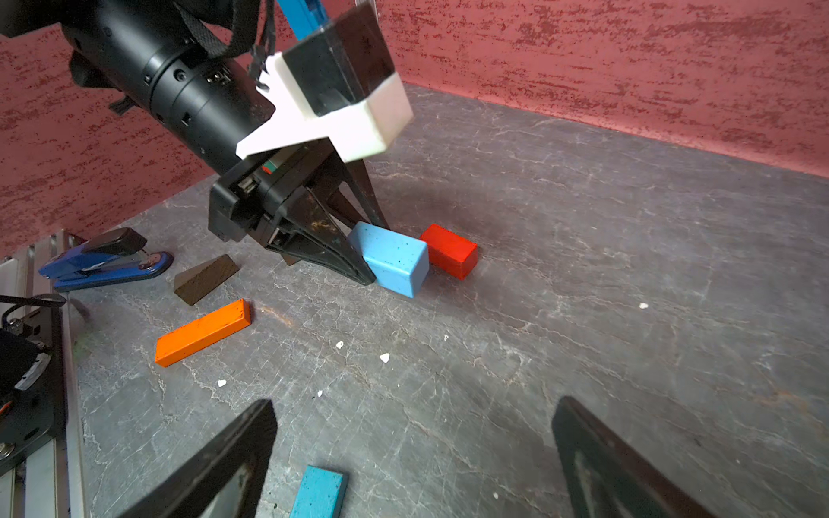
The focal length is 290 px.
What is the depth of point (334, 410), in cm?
24.7
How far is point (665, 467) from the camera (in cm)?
19.3
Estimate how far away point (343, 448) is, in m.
0.228
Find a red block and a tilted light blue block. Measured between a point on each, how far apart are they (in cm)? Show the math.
Red block: at (448, 251), depth ≈ 30.4 cm
Tilted light blue block: at (394, 260), depth ≈ 19.3 cm
Gap across the image ≈ 5.1 cm
Depth gap = 30.4 - 19.3 = 11.1 cm
Distance = sqrt(gap across the image^2 + depth gap^2) = sqrt(5.1^2 + 11.1^2) = 12.2 cm
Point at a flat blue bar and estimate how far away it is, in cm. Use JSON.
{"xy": [318, 493], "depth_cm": 20.0}
